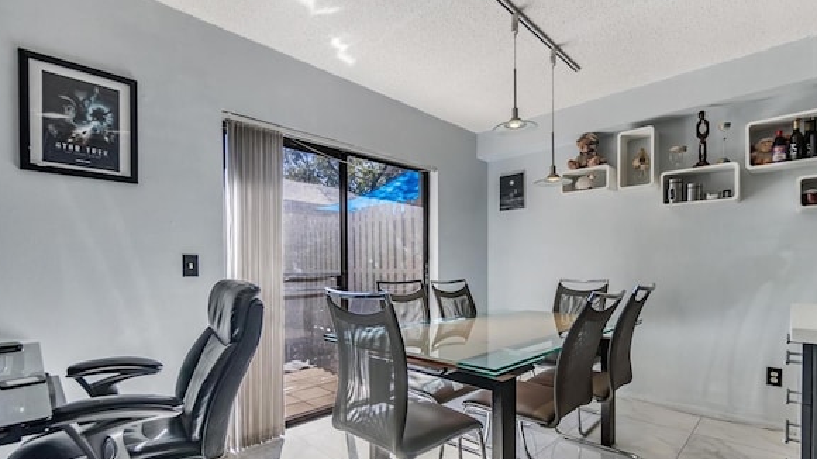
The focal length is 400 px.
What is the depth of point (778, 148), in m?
2.611
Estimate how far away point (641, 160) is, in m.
3.266
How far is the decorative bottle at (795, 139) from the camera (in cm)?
253.5
